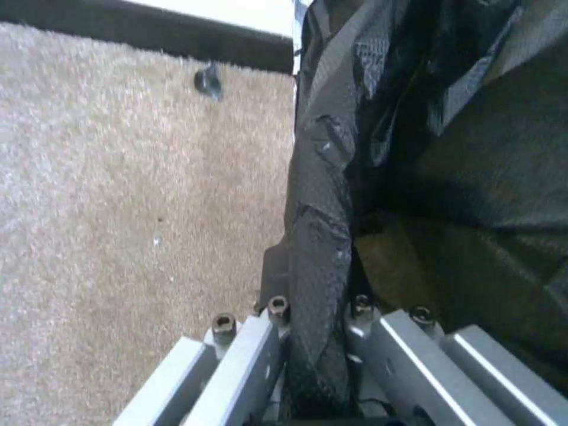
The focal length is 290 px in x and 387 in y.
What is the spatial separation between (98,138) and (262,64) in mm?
250

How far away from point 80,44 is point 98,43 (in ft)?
0.072

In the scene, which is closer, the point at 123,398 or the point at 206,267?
the point at 123,398

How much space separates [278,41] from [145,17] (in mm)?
189

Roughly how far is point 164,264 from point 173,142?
0.129m

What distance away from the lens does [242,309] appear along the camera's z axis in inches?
14.65

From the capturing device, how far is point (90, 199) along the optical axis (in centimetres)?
35.0

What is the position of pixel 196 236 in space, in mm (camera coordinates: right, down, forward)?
(-113, 20, 377)

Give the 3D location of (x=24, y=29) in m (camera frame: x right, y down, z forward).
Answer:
(-0.345, -0.187, 0.382)

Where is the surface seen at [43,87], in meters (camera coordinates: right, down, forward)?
(-0.310, -0.125, 0.369)

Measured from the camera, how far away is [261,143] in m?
0.441

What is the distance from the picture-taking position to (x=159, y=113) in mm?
405

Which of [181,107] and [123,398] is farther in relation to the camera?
[181,107]

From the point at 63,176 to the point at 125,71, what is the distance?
0.454 feet

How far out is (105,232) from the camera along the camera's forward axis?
344mm

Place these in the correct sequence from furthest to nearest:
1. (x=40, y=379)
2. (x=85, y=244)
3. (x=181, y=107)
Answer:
(x=181, y=107) > (x=85, y=244) > (x=40, y=379)

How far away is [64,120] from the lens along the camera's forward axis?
0.366 meters

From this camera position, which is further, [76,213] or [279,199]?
[279,199]

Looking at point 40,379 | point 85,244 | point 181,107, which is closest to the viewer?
point 40,379

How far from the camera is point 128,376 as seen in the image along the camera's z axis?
1.026 feet

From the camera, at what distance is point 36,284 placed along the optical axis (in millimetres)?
310

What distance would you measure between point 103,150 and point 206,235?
155 mm

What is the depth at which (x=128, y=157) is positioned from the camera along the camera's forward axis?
37.7cm
